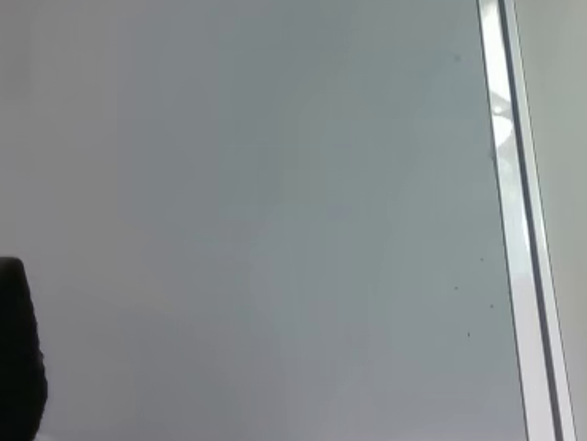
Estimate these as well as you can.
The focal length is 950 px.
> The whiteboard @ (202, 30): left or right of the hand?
The answer is left.
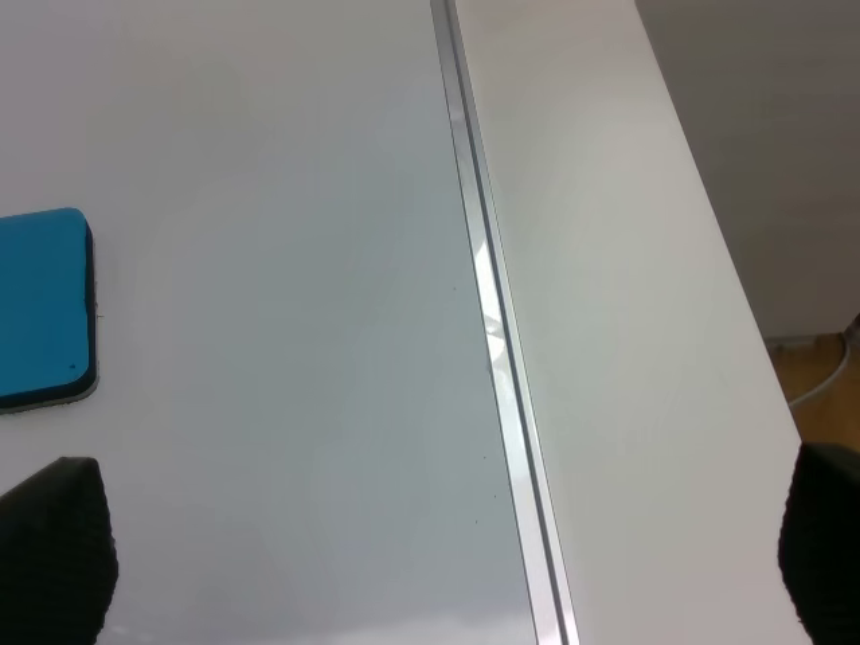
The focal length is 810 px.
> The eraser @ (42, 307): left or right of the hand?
The answer is left.
